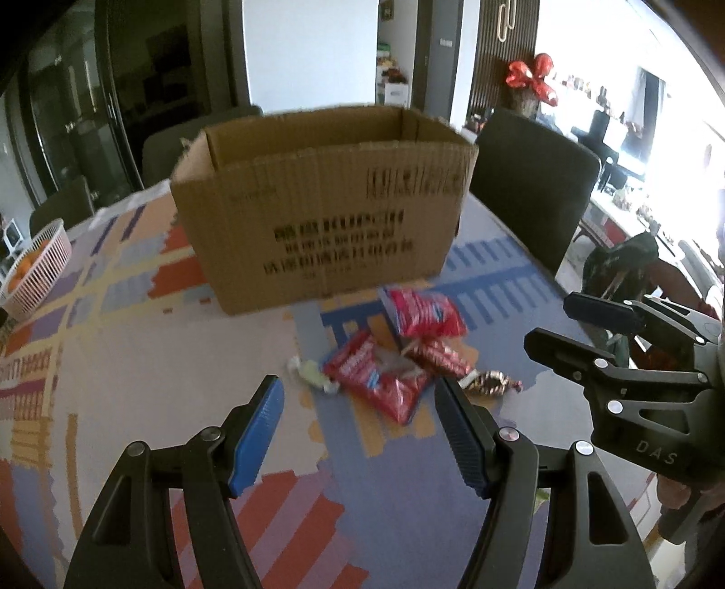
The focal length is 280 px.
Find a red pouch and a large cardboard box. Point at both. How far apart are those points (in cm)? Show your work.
Red pouch: at (379, 375), depth: about 20.9 cm
Large cardboard box: at (293, 207), depth: about 18.3 cm
Offset across the image: about 13.6 cm
Depth offset = 20.9 - 18.3 = 2.6 cm
Distance = sqrt(offset across the image^2 + depth offset^2) = sqrt(13.6^2 + 2.6^2) = 13.8 cm
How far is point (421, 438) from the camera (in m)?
0.192
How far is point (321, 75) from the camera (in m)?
0.941
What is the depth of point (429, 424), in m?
0.199
